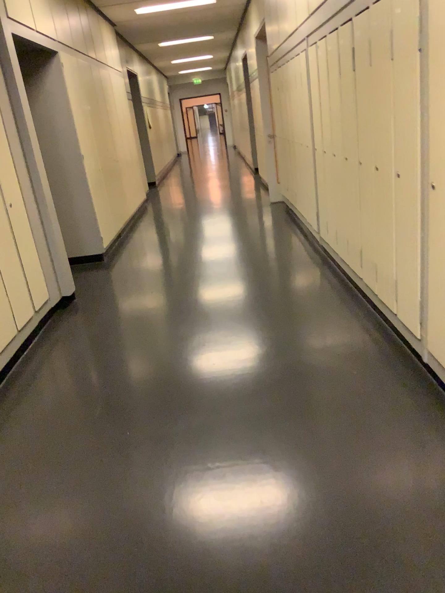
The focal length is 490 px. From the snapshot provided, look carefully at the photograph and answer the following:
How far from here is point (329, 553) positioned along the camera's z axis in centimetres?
158

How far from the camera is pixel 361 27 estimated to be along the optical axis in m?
2.69

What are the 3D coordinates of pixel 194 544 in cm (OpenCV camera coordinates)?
(-9, 87, 169)

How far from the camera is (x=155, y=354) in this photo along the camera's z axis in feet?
10.2

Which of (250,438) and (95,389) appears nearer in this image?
(250,438)

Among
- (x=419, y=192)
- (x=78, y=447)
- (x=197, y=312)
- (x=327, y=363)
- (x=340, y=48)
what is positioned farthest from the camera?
(x=197, y=312)

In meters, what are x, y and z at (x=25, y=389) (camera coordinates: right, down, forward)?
(-1.15, 0.58, 2.88)

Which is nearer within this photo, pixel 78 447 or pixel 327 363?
pixel 78 447

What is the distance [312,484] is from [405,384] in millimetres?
850

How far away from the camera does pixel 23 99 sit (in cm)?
373

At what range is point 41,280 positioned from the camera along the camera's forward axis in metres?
3.79

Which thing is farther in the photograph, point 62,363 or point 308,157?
point 308,157

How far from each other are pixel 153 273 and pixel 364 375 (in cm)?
267

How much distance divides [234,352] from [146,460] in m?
1.01

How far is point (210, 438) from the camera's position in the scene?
88.0 inches

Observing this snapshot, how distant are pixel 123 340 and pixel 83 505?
1.53m

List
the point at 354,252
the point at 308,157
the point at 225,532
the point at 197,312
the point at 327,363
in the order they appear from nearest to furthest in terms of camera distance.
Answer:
the point at 225,532 < the point at 327,363 < the point at 354,252 < the point at 197,312 < the point at 308,157

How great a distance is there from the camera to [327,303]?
355 cm

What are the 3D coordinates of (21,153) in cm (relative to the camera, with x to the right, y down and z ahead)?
(-149, -102, 365)

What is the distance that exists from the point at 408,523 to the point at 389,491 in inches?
6.0

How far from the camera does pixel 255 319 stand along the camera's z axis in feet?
11.2

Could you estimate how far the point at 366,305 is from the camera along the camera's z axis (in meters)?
3.41

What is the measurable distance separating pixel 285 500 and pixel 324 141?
2.85 meters
